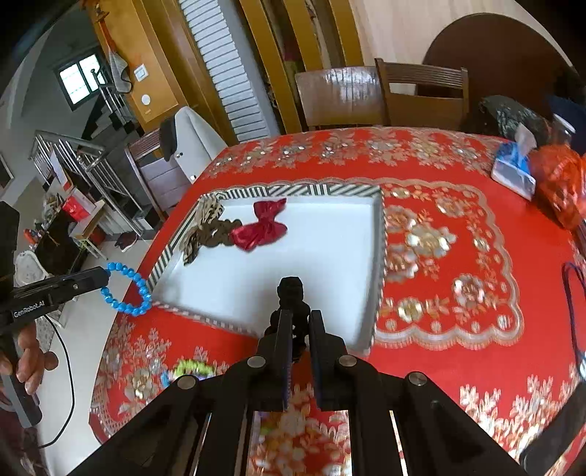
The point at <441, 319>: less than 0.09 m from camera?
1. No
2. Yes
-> 1
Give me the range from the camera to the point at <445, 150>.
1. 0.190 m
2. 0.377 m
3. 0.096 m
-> 2
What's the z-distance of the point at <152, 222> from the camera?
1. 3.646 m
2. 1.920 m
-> 2
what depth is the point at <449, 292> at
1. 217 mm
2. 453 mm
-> 1
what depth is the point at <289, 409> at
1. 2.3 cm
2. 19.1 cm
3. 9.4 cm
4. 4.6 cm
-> 2
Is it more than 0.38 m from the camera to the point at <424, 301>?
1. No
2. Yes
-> 1
